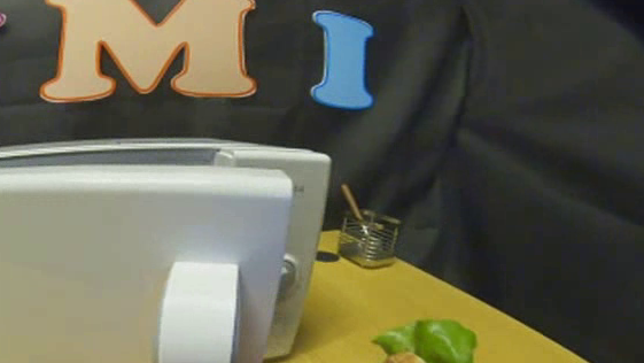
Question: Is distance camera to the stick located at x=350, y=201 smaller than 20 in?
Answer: Nope

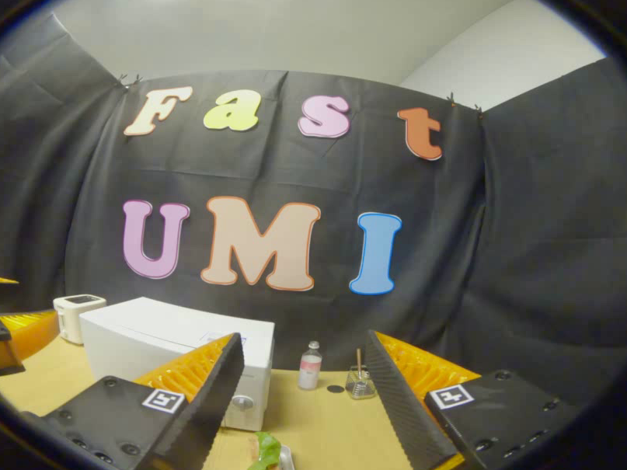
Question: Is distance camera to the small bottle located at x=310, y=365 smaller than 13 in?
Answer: Nope

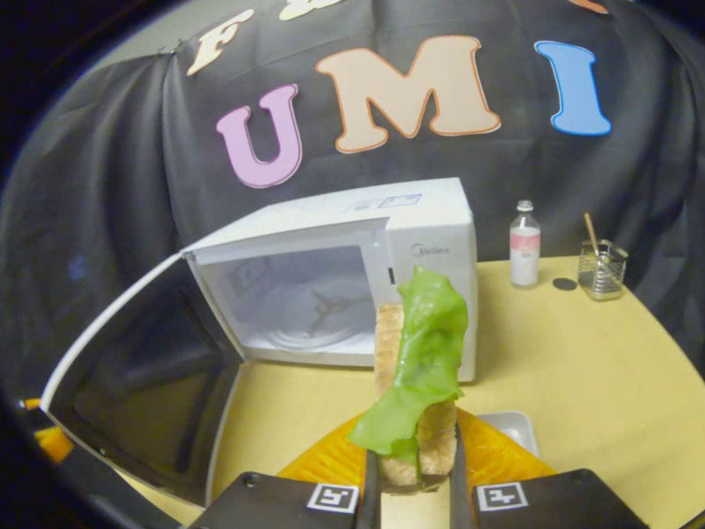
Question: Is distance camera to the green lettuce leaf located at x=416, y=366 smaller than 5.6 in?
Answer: Yep

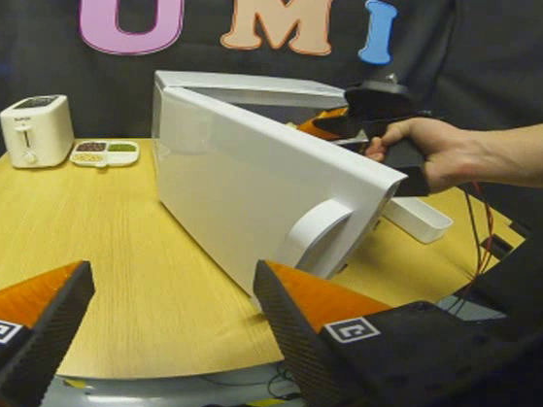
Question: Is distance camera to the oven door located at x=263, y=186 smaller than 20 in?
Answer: Yep

